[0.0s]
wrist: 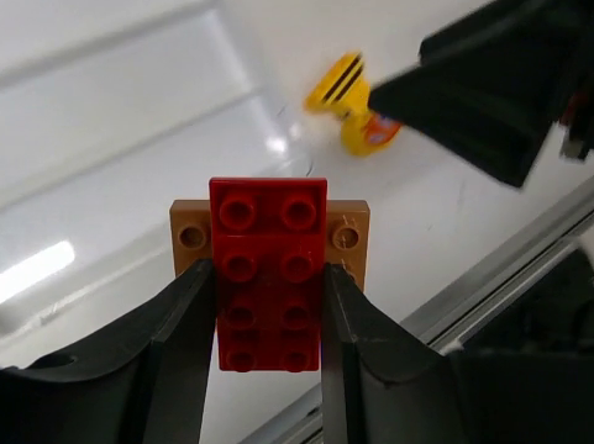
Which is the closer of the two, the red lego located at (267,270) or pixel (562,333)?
the red lego located at (267,270)

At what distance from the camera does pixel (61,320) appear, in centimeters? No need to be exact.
35 cm

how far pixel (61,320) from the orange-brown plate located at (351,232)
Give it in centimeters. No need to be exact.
28 cm

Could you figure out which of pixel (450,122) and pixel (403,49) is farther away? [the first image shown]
pixel (403,49)

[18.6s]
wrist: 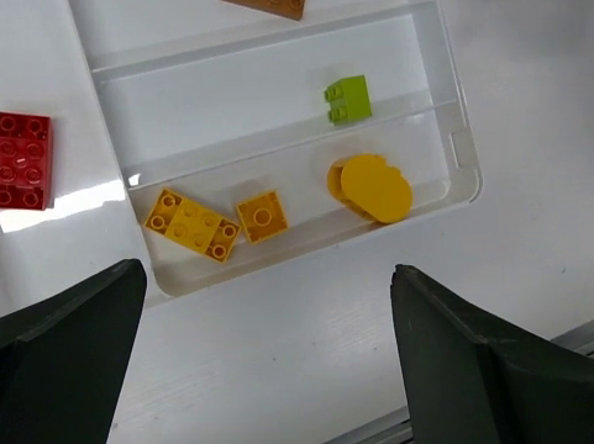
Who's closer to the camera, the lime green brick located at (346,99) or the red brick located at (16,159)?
the red brick

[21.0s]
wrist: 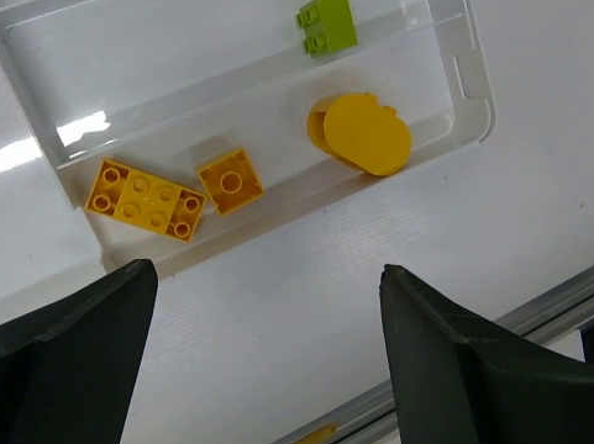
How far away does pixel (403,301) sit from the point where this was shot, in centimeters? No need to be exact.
12 cm

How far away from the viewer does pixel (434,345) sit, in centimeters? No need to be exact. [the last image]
9 cm

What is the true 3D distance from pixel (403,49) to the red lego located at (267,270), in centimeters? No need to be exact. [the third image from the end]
41 cm

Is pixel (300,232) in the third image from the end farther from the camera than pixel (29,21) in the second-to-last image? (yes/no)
no

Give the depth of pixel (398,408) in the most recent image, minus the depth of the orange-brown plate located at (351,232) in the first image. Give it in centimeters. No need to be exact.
-3 cm

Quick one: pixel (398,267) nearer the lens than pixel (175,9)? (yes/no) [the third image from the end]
no

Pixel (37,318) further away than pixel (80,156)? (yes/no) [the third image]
no

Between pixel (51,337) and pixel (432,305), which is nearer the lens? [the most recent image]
pixel (51,337)

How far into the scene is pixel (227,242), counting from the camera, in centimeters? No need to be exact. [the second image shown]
35 cm

